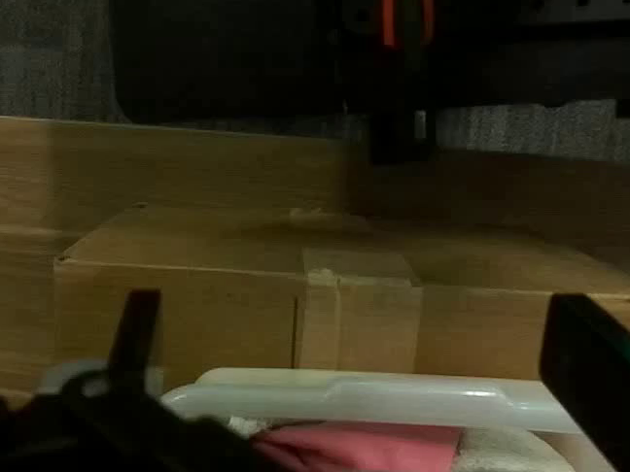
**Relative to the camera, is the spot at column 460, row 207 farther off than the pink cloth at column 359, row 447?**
yes

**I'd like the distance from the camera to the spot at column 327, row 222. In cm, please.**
63.4 cm

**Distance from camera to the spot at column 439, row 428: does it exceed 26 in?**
no

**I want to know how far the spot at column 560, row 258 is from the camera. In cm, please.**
54.3 cm

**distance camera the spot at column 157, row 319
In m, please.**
0.142 m

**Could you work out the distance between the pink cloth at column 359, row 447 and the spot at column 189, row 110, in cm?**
30.6 cm

